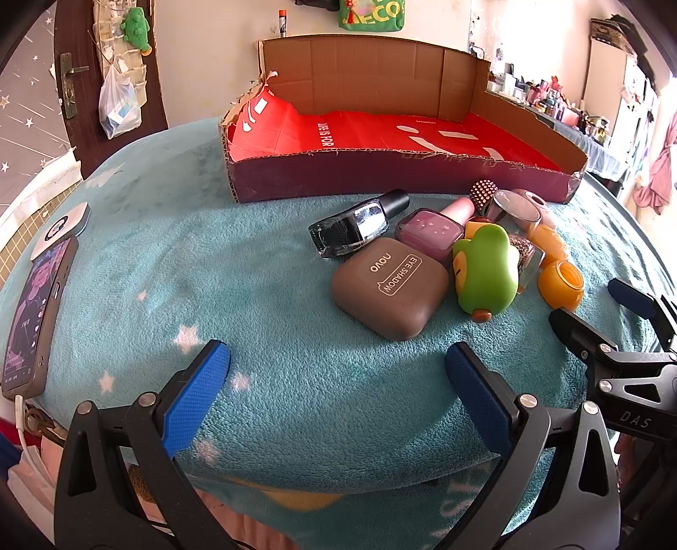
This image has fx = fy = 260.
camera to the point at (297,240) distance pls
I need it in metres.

About 0.157 metres

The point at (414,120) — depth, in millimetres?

About 354 millimetres

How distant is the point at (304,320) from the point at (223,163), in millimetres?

About 211 millimetres

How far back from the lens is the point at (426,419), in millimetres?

About 86 millimetres

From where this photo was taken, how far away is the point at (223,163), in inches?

About 9.5 inches

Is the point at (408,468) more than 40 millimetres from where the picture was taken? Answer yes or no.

Yes

